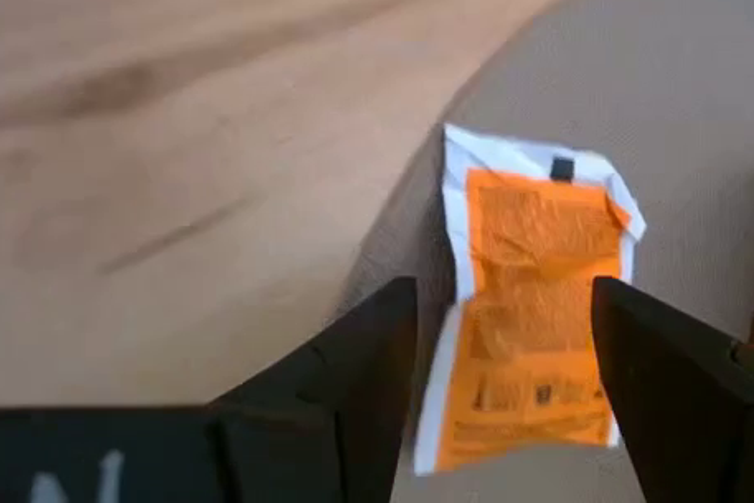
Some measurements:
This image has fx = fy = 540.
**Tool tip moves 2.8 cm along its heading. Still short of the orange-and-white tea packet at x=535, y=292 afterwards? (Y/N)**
N

